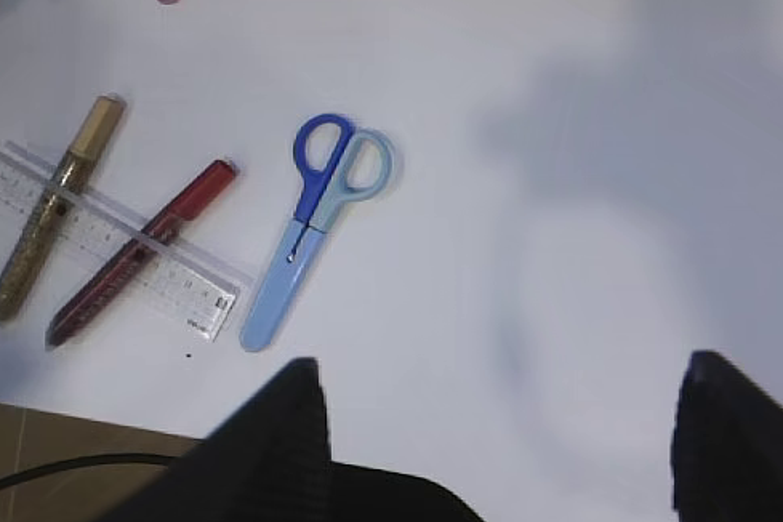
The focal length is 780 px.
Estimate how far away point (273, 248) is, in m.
0.393
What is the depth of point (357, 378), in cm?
38.0
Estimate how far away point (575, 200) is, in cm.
36.7
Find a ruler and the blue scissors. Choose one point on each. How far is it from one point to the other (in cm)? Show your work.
Ruler: pixel (183, 285), depth ~ 39.4 cm
Blue scissors: pixel (329, 189), depth ~ 38.2 cm
Gap across the image ~ 8.9 cm
Depth gap = 39.4 - 38.2 = 1.2 cm
Total distance = sqrt(gap across the image**2 + depth gap**2) = sqrt(8.9**2 + 1.2**2) = 9.0 cm
